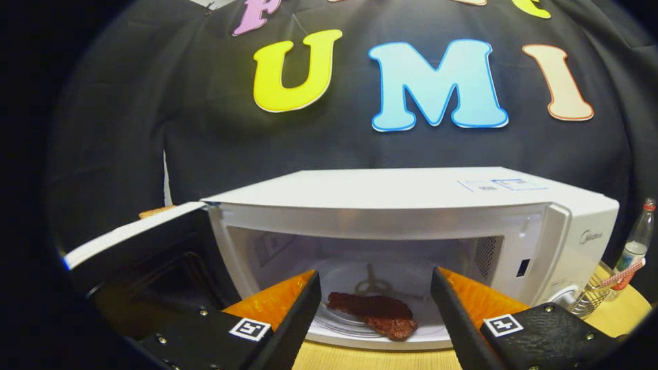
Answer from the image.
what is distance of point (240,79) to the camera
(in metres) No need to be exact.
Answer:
0.64m.
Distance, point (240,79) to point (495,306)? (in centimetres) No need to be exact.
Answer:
Approximately 83cm.
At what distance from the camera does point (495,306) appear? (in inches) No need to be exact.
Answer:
Somewhere near 3in.
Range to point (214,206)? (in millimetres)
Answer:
I'd estimate 190mm.
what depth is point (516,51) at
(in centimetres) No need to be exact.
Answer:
About 34cm from the camera.
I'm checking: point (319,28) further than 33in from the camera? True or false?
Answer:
false
